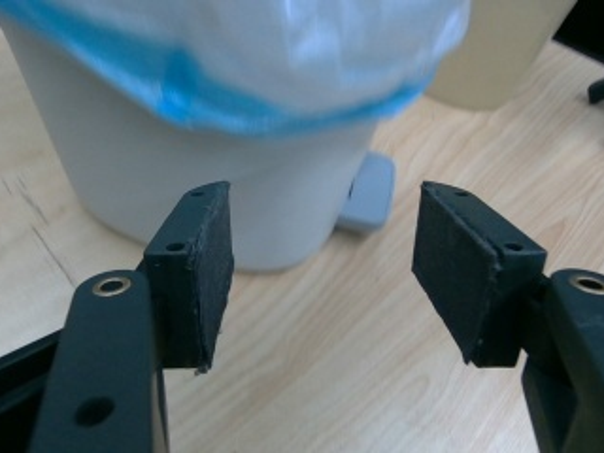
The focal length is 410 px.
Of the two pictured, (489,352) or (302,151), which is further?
(302,151)

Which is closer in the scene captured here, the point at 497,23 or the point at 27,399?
the point at 27,399

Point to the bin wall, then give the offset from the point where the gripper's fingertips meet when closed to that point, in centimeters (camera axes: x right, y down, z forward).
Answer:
(180,170), offset (-6.4, -2.8, 7.6)

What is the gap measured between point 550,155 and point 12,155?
45.2 cm

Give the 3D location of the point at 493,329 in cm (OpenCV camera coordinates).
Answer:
(3.8, 2.1, 8.2)

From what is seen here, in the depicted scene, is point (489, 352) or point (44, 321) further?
point (44, 321)

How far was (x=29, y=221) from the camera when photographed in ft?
0.830

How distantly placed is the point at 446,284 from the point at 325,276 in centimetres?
16.8

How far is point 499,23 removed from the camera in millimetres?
348

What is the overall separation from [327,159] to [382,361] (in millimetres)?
122

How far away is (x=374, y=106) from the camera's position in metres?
0.158

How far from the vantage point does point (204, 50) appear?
0.121m

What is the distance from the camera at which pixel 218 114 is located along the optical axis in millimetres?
135

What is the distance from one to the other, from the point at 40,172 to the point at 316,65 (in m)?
0.241

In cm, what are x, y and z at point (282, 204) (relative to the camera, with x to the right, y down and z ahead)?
(-1.0, -1.1, 20.6)

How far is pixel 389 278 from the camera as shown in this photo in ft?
0.888

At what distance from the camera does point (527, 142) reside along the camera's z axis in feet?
1.308

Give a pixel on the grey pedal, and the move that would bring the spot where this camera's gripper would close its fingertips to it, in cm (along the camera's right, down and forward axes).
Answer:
[369, 193], offset (3.6, -2.4, 16.2)

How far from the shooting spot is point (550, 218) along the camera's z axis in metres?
0.334
